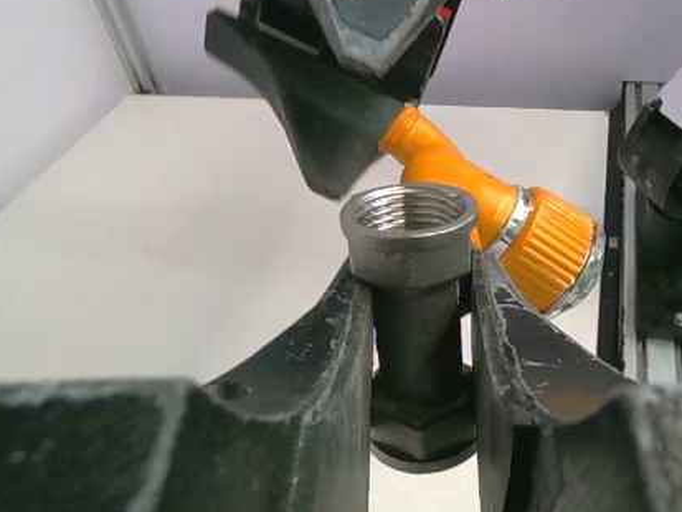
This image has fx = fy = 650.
Input: The grey fitting seen at x=440, y=215 is how far from the camera (inches)? Number only.
Output: 5.0
Input: need width of the grey fitting seen at x=440, y=215
Answer in inches. Number only.
Output: 0.9
